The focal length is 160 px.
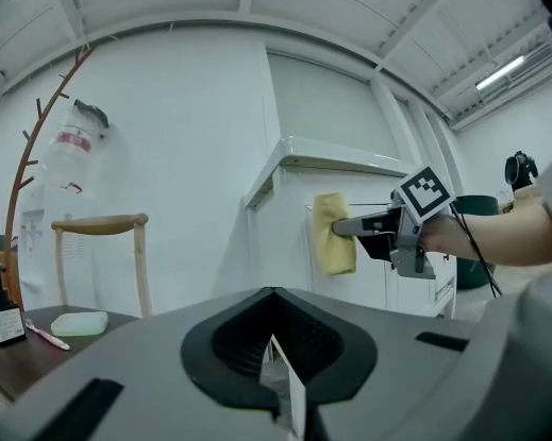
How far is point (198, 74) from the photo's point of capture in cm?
83.8

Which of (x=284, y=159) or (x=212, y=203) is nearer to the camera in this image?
(x=284, y=159)

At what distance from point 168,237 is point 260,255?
1.464 feet

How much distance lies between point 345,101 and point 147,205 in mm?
2031

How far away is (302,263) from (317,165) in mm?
219

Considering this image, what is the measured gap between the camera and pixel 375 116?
1.574 m

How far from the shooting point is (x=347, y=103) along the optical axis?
143.3 centimetres

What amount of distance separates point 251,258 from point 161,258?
0.435 m

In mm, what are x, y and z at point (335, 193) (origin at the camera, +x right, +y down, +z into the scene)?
(110, -48, 284)

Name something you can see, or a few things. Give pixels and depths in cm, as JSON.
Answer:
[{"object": "cloth", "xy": [333, 238], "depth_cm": 29.1}]

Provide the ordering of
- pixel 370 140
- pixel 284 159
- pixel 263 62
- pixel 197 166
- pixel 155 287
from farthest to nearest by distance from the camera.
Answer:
pixel 370 140, pixel 263 62, pixel 197 166, pixel 155 287, pixel 284 159

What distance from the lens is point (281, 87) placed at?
1190 millimetres

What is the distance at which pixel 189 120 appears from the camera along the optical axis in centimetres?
78.1

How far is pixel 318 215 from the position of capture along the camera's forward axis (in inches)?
11.59

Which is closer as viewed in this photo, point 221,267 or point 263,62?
point 221,267

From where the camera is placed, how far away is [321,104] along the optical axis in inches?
50.99

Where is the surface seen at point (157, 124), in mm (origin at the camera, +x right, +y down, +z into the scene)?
(-703, -560, 721)

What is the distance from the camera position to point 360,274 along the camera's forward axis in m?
0.369
